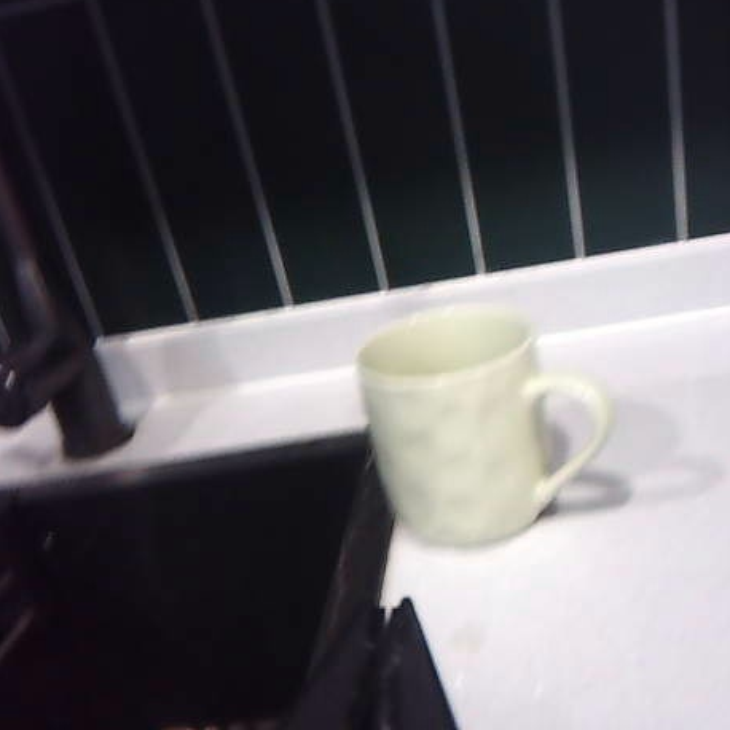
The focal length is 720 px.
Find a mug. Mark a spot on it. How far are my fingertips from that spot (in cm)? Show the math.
Where the fingertips would meet: pixel (395, 627), depth ≈ 9.6 cm
Mug: pixel (458, 424), depth ≈ 31.6 cm
Forward = object depth − fingertip depth = 31.6 − 9.6 = 22.0 cm
Right of the fingertips ≈ 0.7 cm
Down from the fingertips ≈ -0.2 cm
Straight-line distance = √(forward² + right² + down²) = √(22.0² + 0.7² + (-0.2)²) = 22.0 cm
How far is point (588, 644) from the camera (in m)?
0.282
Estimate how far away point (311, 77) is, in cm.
51.3
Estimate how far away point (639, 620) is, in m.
0.288
